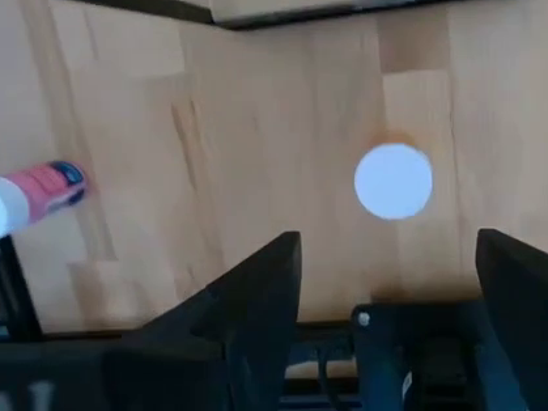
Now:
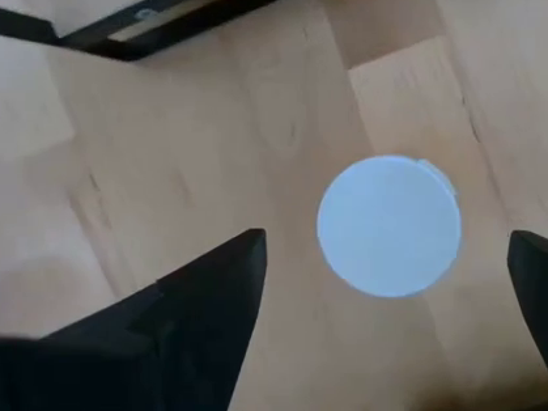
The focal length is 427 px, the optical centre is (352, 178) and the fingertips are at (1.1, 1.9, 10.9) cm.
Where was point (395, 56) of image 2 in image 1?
[415, 74]
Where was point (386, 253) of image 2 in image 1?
[390, 198]
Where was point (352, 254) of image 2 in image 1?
[372, 196]
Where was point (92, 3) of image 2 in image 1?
[242, 4]
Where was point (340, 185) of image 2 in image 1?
[372, 160]
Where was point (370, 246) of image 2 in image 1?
[383, 194]
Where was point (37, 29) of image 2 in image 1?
[188, 12]
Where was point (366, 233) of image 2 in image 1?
[382, 187]
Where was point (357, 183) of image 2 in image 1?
[383, 159]
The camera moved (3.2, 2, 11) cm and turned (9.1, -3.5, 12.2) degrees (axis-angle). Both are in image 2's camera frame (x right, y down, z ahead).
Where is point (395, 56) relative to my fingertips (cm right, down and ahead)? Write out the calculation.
Same point in image 1: (415, 74)
Lens distortion: small
With the camera's turn undone = (415, 74) rotated by (-9.1, 3.5, -12.2) degrees = (424, 129)
Shift in y = 129 - 56 = 73 px
Pixels from centre = 129 - 178 = -49 px
Depth = (focal length * move down - pixels from centre * move ahead) / shift = (427 * 2 - (-49) * 11) / 73 = (854 - (-539)) / 73 = 1393 / 73 = 19.1 cm
Right of the camera = (x - centre x) * depth / focal length = (395 - 352) * 19.1 / 427 = 1.9 cm
Down from the camera = (y - centre y) * depth / focal length = (56 - 178) * 19.1 / 427 = -5.5 cm
From the fingertips = (right, down, depth) - fingertips = (1.9, -5.5, 19.1) - (1.1, 1.9, 10.9) = (0.8, -7.4, 8.2) cm
Between the fingers? no
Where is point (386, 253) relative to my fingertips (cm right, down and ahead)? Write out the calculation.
Same point in image 1: (390, 198)
Lens distortion: small
With the camera's turn undone = (390, 198) rotated by (-9.1, 3.5, -12.2) degrees = (428, 255)
Shift in x = 428 - 386 = 42 px
Pixels from centre = 428 - 352 = 76 px
Depth = (focal length * move right - pixels from centre * move ahead) / shift = (427 * 3.2 - 76 * 11) / 42 = (1366.4 - 836) / 42 = 530.4 / 42 = 12.6 cm
Right of the camera = (x - centre x) * depth / focal length = (386 - 352) * 12.6 / 427 = 1.0 cm
Down from the camera = (y - centre y) * depth / focal length = (253 - 178) * 12.6 / 427 = 2.2 cm
From the fingertips = (right, down, depth) - fingertips = (1.0, 2.2, 12.6) - (1.1, 1.9, 10.9) = (-0.1, 0.3, 1.7) cm
Between the fingers? no
